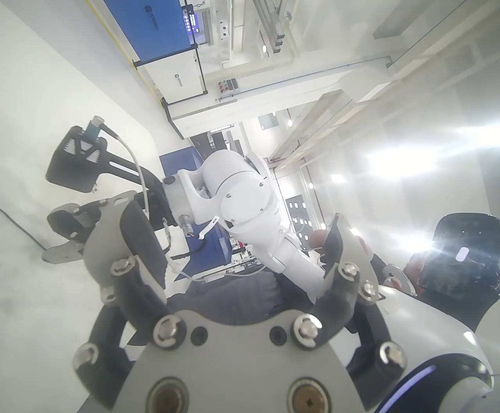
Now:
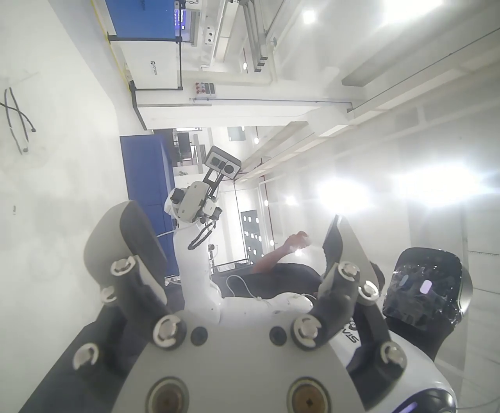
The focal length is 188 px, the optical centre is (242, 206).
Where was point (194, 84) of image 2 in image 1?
[217, 84]
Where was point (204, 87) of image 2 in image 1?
[227, 84]
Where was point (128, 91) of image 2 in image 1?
[161, 108]
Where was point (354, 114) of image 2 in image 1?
[396, 68]
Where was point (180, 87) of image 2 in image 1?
[205, 91]
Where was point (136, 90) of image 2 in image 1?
[168, 105]
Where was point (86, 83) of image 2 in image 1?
[124, 123]
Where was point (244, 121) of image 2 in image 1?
[273, 106]
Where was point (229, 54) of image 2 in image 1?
[246, 41]
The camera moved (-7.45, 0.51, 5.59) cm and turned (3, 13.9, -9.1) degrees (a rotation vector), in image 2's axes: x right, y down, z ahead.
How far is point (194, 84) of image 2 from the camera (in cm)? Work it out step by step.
Match in image 1: (217, 84)
Lens distortion: small
Corrected for the turn = (217, 84) rotated by (-3, -13.9, 9.1) degrees = (190, 86)
Disparity in x = 190 - 194 = -4 px, too small to triangulate
Estimated depth ~ 435.4 cm
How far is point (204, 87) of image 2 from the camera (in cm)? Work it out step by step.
Match in image 1: (227, 84)
Lens distortion: small
Corrected for the turn = (227, 84) rotated by (-3, -13.9, 9.1) degrees = (200, 89)
Disparity in x = 200 - 204 = -4 px, too small to triangulate
Estimated depth ~ 437.3 cm
